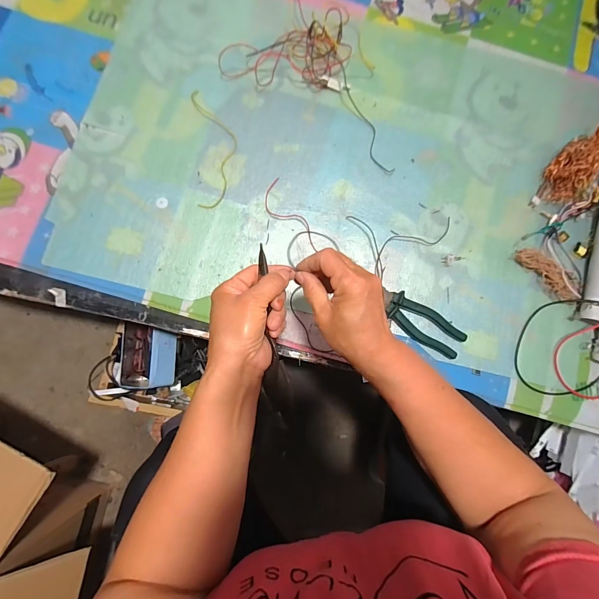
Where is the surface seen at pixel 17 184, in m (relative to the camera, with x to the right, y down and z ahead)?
(-0.466, -0.191, 0.553)

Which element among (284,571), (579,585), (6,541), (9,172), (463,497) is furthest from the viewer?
(9,172)

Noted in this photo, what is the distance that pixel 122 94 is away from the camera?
0.572m

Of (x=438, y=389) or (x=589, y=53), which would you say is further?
(x=589, y=53)

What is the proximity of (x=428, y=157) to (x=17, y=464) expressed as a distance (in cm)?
80.0

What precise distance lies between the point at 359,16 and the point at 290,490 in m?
0.987

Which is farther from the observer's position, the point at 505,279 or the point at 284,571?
the point at 505,279

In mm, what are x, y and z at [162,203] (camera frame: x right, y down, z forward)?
(-228, -162, 550)

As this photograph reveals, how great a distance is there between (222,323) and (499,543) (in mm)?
299

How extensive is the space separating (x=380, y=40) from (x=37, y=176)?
64.8cm

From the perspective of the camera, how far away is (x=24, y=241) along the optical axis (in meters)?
0.548

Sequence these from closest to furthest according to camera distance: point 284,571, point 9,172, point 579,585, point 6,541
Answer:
point 579,585 < point 284,571 < point 6,541 < point 9,172

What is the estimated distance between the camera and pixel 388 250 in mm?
531

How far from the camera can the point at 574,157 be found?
508 millimetres

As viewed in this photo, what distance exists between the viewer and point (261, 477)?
746 millimetres

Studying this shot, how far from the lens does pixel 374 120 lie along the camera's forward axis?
562 mm

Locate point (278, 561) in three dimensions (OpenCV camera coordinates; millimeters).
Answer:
(-16, 213, 270)

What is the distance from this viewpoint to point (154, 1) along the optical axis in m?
0.590

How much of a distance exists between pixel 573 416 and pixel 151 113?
877mm

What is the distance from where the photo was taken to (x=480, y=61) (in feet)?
1.868

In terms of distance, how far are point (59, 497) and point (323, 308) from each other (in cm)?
72.9

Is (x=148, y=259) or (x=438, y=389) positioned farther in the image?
(x=148, y=259)

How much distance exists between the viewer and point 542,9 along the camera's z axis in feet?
1.911
